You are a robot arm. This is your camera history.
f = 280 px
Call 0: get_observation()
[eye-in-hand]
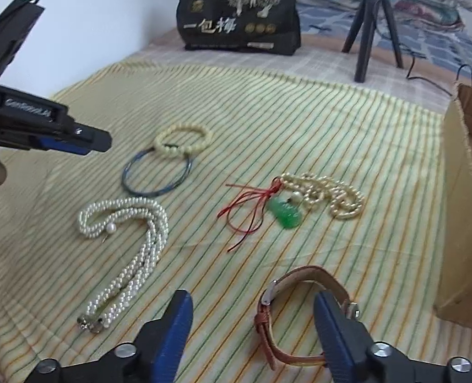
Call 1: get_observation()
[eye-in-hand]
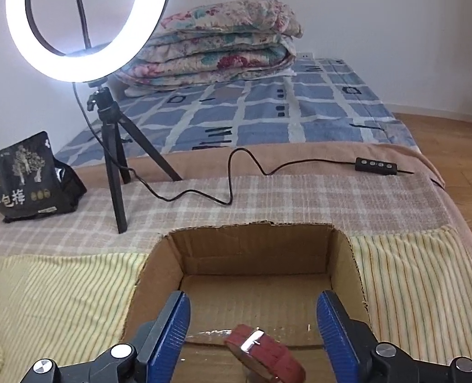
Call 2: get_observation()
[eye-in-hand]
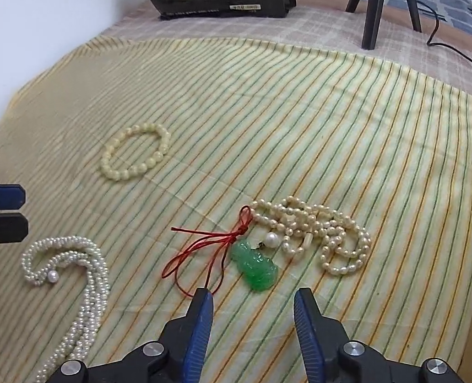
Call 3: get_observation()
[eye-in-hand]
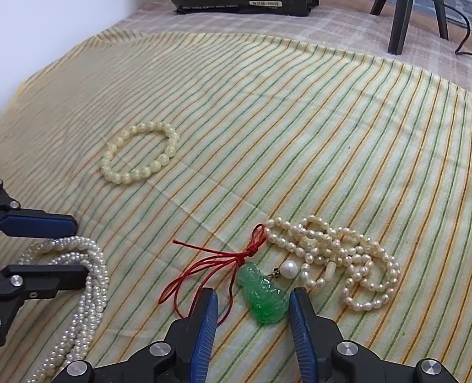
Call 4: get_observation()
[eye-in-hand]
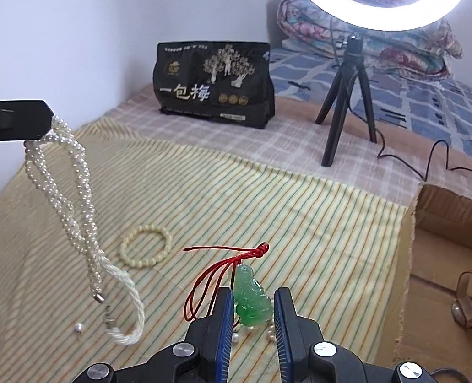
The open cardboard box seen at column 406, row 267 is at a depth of 0.19 meters.
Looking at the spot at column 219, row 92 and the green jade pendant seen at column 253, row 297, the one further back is the spot at column 219, row 92.
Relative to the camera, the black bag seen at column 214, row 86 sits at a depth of 0.48 meters.
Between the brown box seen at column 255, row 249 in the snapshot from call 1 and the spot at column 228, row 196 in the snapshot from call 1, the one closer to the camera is the brown box seen at column 255, row 249 in the snapshot from call 1.
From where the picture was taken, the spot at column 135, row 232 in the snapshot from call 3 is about 0.15 meters away.
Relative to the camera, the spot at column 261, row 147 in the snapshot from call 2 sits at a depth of 0.19 meters.
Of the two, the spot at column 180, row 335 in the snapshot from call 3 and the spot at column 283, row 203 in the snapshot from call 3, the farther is the spot at column 283, row 203 in the snapshot from call 3.
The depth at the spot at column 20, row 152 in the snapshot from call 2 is 0.26 meters.
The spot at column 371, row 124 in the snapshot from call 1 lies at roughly 0.58 meters from the camera.
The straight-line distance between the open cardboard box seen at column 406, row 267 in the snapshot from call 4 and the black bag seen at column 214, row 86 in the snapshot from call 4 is 0.42 meters.
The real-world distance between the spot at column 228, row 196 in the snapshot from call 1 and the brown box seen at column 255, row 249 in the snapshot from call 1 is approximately 0.15 meters.
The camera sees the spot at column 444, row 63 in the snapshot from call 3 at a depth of 0.22 meters.
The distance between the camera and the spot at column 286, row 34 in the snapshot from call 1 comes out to 0.89 meters.
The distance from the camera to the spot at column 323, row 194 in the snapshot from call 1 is 0.37 meters.
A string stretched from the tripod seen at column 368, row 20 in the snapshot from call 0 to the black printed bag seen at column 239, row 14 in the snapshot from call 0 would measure 0.22 meters.
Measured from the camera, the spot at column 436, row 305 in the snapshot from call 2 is 0.11 meters away.
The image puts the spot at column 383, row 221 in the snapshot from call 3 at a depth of 0.13 meters.
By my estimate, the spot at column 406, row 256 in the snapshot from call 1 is 0.26 meters from the camera.
